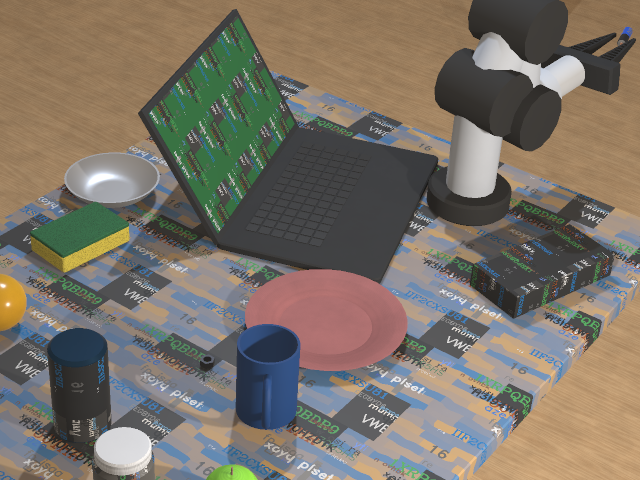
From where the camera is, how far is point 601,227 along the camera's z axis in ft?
6.226

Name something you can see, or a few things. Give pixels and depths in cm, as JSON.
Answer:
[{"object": "plate", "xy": [332, 317], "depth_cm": 168.2}, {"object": "sponge", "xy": [79, 236], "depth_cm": 175.4}]

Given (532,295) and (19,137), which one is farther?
(19,137)

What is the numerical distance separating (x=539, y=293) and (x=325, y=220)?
1.084 feet

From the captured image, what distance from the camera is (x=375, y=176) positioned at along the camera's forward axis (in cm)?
195.7

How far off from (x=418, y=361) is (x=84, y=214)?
20.45 inches

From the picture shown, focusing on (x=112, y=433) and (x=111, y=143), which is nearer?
(x=112, y=433)

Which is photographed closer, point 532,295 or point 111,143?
point 532,295

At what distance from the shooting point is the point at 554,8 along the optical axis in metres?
1.756

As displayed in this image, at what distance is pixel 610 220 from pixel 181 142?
646mm

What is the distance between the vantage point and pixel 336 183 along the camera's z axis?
193.3 cm

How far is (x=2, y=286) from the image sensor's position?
159.7cm

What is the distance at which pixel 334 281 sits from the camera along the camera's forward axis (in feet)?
5.687

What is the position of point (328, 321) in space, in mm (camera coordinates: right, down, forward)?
(11, 106, 1675)

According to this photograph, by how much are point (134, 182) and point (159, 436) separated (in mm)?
539

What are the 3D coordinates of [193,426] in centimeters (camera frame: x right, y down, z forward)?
(-14.8, 21.8, 150.7)

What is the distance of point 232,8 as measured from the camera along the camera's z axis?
4.106 m

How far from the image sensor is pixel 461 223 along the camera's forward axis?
6.158ft
